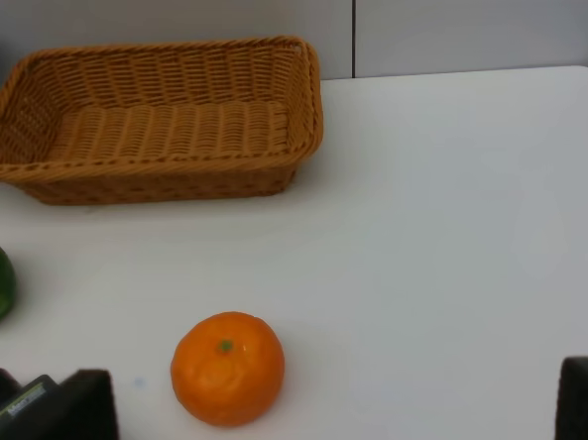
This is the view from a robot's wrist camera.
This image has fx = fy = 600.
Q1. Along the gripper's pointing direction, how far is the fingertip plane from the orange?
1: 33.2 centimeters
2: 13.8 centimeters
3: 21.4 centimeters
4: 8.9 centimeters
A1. 3

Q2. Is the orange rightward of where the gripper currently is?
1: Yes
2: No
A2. 2

